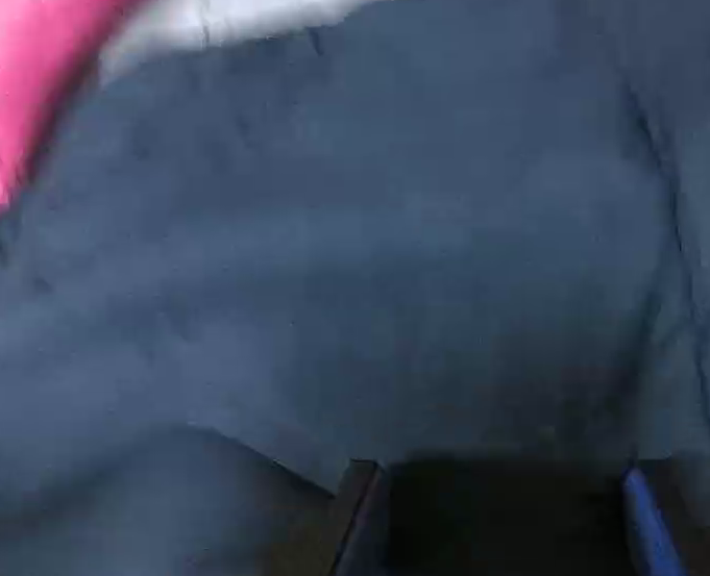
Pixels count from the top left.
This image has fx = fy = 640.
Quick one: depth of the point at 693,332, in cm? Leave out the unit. 12.1
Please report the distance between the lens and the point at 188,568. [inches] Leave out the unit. 5.5
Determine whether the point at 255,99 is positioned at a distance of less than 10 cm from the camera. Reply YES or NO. NO
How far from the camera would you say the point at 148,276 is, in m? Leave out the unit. 0.203
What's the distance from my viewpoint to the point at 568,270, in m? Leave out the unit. 0.141
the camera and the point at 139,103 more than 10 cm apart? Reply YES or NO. YES
